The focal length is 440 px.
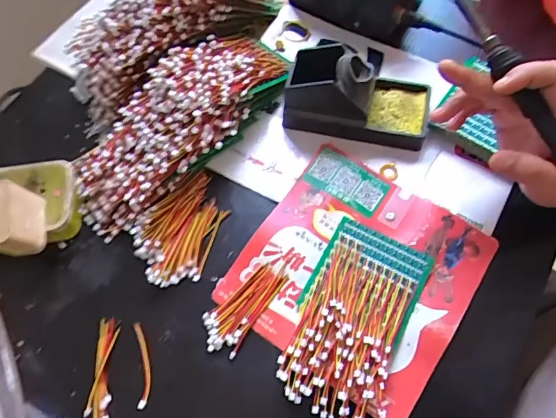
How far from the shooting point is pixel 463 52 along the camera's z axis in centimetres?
53.4

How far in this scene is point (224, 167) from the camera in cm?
48.0

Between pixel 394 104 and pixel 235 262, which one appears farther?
pixel 394 104

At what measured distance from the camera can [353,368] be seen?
365mm

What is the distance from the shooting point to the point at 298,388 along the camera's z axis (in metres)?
0.362

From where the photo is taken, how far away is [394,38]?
531 millimetres

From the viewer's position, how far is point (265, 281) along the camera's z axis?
1.362ft

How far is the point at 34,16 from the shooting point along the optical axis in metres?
0.558

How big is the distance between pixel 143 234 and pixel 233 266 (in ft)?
0.314

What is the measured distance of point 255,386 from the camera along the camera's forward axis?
20.51 inches

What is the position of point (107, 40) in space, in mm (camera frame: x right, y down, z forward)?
(-182, -180, 470)

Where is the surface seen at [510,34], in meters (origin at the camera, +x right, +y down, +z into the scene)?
(0.288, -0.216, 0.547)

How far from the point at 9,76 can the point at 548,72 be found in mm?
685

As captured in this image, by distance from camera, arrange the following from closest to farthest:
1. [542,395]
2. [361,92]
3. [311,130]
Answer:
[542,395] < [361,92] < [311,130]

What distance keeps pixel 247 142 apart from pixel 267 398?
299 mm

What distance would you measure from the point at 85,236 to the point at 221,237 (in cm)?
14.0

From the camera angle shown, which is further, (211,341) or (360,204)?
(360,204)

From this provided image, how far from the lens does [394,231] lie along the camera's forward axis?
0.425 m

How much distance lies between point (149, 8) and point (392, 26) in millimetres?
274

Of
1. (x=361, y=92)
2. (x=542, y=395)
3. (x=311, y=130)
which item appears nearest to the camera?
(x=542, y=395)

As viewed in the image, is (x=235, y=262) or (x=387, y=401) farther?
(x=235, y=262)

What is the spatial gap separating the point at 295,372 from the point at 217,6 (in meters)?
0.389

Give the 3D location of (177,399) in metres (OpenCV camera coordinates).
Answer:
(-0.112, 0.214, 0.494)
